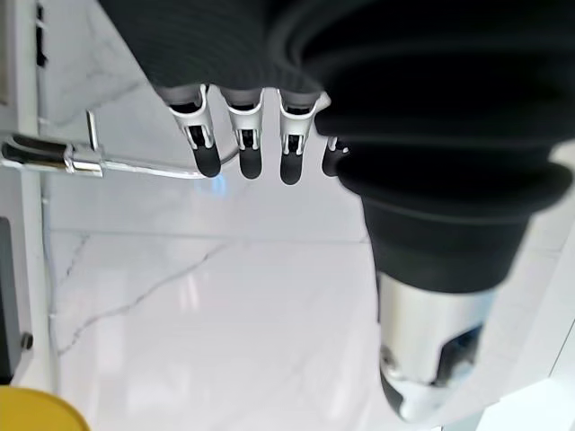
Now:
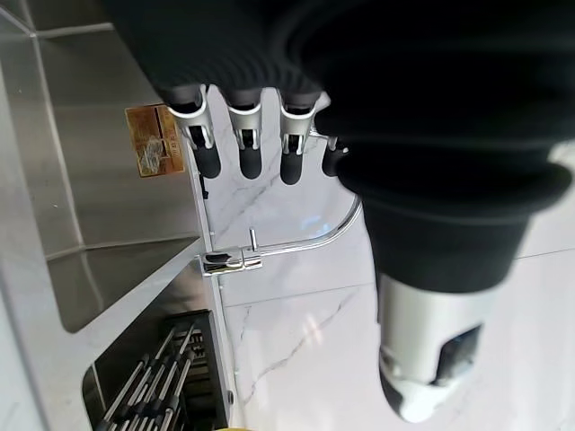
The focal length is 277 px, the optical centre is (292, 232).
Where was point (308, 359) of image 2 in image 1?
[158, 309]
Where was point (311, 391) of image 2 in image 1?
[154, 344]
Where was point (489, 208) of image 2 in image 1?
on the gripper
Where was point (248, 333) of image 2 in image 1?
[79, 269]
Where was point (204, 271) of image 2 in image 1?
[4, 157]
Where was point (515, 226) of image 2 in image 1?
on the gripper
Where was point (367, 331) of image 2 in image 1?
[233, 287]
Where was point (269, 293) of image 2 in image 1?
[119, 223]
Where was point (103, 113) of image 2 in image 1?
out of view
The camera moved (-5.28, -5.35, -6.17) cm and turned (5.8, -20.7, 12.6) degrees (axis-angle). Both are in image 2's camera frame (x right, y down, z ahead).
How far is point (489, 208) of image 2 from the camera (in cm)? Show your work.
Match in image 1: it moves with the camera, so can't triangulate
Depth by eye: about 4.3 cm
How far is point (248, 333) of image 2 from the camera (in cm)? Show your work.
Match in image 1: (79, 269)
Lens distortion: small
Corrected for the turn = (79, 269) rotated by (-5.8, 20.7, -12.6) degrees = (218, 319)
Disparity in x = 218 - 248 = -30 px
Pixels from centre = 218 - 292 = -74 px
Depth = (focal length * move right - pixels from centre * move ahead) / disparity = (277 * (-5.28) - (-74) * (-6.17)) / (-30) = (-1462.56 - 456.58) / (-30) = -1919.14 / (-30) = 64.0 cm
